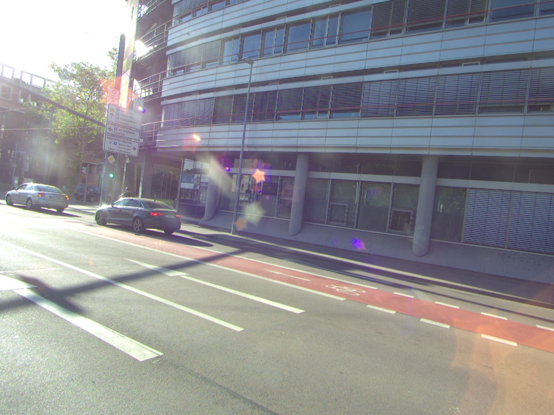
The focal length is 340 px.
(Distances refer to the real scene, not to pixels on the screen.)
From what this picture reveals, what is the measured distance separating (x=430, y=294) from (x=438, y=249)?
5.35 m

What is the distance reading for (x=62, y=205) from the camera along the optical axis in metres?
20.1

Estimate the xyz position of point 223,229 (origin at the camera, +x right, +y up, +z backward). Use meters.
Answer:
(-2.94, -1.16, -19.24)

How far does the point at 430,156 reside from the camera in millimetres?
13504

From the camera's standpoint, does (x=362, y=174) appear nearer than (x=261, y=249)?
No

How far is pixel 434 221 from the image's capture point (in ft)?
46.1

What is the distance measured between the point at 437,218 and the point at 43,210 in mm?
21937

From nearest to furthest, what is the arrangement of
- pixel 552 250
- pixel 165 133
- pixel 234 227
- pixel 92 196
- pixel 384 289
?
pixel 384 289 < pixel 552 250 < pixel 234 227 < pixel 165 133 < pixel 92 196

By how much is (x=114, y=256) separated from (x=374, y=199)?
1120cm

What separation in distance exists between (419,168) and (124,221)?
1269cm

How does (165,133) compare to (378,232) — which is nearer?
(378,232)

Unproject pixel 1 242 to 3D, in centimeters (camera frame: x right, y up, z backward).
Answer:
(-663, -83, -853)

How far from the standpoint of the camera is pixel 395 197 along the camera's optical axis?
49.9 feet

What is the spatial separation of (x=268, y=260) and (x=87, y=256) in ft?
17.3

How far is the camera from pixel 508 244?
493 inches

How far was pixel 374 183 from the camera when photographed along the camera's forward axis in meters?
15.5

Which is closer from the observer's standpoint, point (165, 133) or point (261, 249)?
point (261, 249)

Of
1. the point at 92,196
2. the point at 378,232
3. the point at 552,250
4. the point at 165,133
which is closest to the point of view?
the point at 552,250

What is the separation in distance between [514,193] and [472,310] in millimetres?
7333

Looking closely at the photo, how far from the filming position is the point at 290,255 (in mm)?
13646

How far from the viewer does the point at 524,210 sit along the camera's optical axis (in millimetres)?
12331

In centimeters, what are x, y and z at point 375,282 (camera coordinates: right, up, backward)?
(284, -208, -970)

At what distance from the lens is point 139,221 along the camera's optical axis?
14247mm
